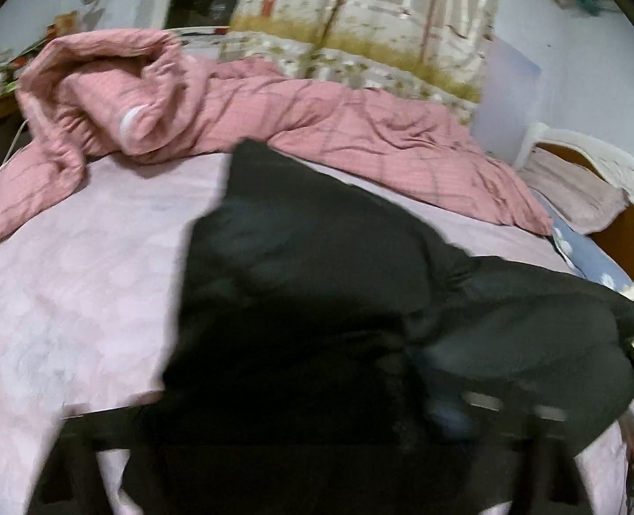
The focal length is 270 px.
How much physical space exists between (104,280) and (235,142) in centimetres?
36.3

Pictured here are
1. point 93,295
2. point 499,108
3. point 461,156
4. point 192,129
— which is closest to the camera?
point 93,295

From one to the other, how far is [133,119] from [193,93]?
0.150m

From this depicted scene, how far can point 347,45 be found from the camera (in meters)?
0.841

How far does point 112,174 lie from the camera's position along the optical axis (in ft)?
1.021

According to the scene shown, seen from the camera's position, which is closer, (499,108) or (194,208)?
(194,208)

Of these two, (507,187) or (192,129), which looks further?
(507,187)

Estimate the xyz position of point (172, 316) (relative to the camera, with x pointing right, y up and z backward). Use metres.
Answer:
(-0.100, -0.040, -0.166)

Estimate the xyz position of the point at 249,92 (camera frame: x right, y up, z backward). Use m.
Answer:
(-0.128, 0.323, -0.444)

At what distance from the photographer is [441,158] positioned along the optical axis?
21.02 inches

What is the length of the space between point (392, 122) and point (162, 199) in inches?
22.61

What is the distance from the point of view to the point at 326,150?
492 millimetres

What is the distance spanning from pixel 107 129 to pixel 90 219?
0.486 ft

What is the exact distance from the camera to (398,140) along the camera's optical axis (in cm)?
59.4

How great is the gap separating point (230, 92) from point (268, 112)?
89mm

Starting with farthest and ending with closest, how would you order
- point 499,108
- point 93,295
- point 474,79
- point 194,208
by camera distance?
1. point 499,108
2. point 474,79
3. point 194,208
4. point 93,295

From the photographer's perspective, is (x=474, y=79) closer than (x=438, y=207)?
No

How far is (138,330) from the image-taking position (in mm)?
149

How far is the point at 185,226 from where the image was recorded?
0.255m

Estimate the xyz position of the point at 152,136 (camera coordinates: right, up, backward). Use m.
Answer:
(-0.219, 0.166, -0.289)

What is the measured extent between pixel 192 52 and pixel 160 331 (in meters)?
1.287

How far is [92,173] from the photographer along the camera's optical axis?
0.301 m

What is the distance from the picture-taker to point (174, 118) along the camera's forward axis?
0.321 m
